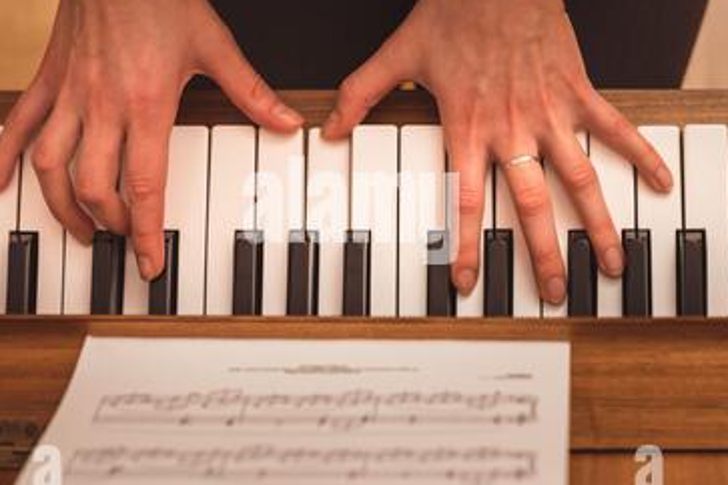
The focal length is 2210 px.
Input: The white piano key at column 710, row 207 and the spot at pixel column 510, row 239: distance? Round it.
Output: 10 centimetres.
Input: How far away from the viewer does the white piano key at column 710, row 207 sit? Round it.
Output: 113 centimetres.
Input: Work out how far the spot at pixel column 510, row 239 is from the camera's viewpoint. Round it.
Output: 113 centimetres.
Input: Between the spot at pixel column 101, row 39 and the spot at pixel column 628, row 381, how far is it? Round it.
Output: 33 centimetres.
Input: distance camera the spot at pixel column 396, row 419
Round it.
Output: 104 centimetres.
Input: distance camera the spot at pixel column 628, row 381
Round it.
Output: 111 centimetres.
